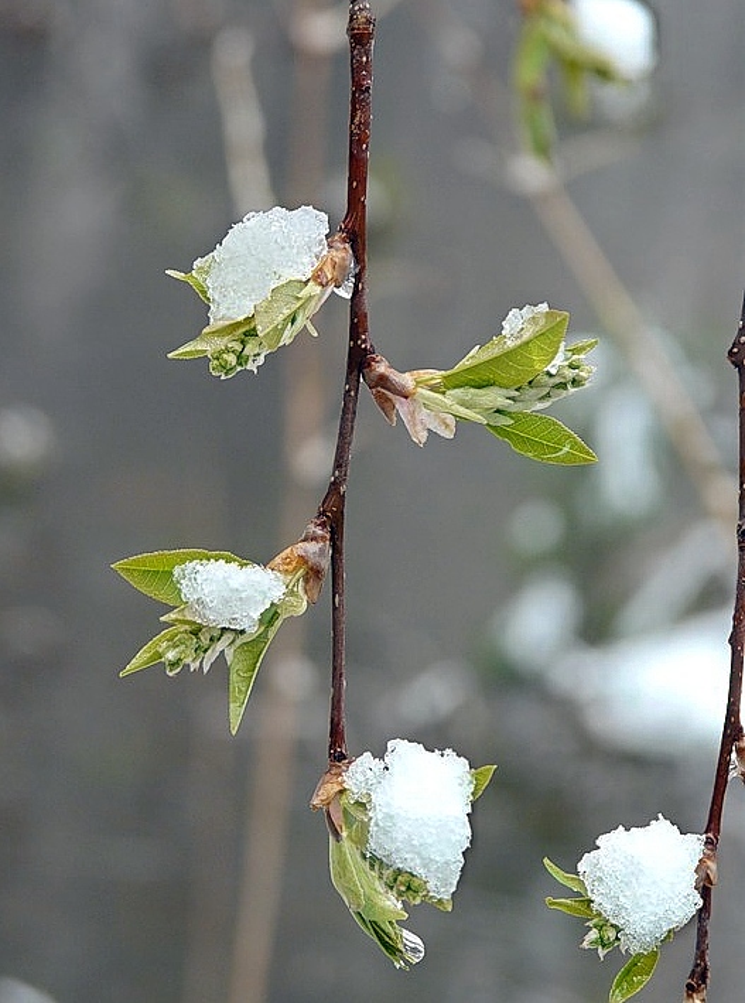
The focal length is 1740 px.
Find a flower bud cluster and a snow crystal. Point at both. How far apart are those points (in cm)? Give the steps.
Flower bud cluster: at (550, 385), depth ≈ 23.6 cm
Snow crystal: at (416, 811), depth ≈ 22.9 cm
Offset in the image plane ≈ 5.9 cm
Depth offset = 23.6 − 22.9 = 0.7 cm
Total distance = √(offset in the image plane² + depth offset²) = √(5.9² + 0.7²) = 5.9 cm
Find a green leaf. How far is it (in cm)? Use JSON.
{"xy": [163, 570], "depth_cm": 23.6}
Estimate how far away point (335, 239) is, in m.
0.232
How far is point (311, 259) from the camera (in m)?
0.234
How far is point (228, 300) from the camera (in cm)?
23.2
